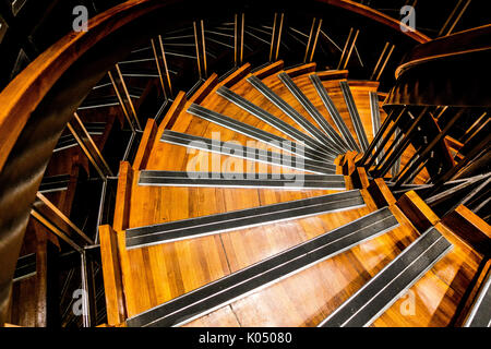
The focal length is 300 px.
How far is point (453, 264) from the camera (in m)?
1.049
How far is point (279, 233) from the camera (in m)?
1.191
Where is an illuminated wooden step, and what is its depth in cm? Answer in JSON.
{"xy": [264, 272], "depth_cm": 101.8}
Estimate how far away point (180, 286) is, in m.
1.019
